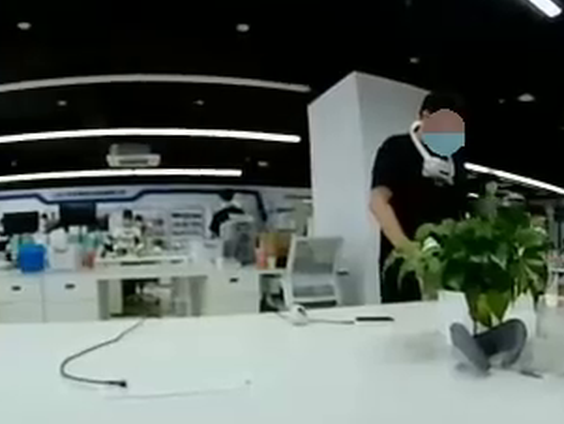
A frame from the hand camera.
### Where along the depth axis is point <450, 169>, counting from the camera?
1.73 m

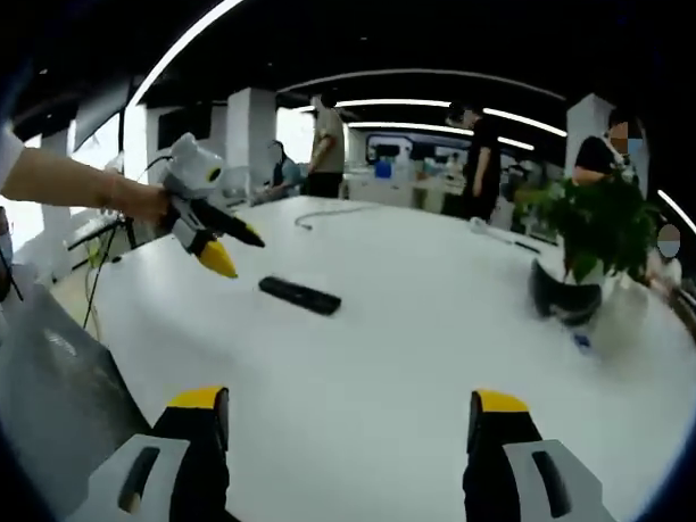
### Where along the depth axis is point <316, 298>, counting from the camera?
0.36 m

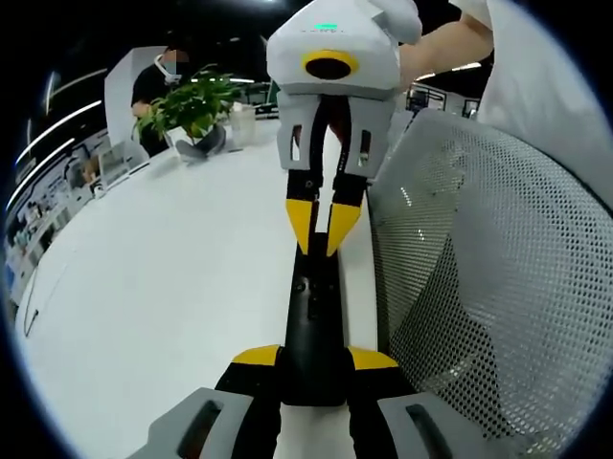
### Where along the depth axis is point <420, 200>, counting from the camera?
0.21 m

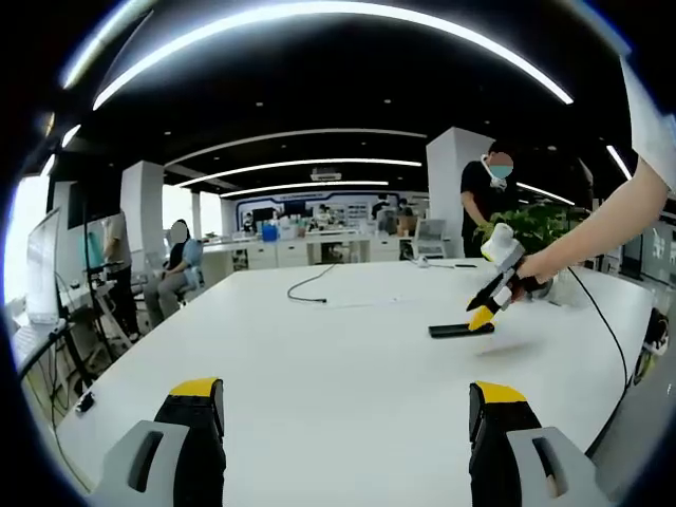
### Where along the depth axis is point <357, 201>, counting from the camera?
4.93 m

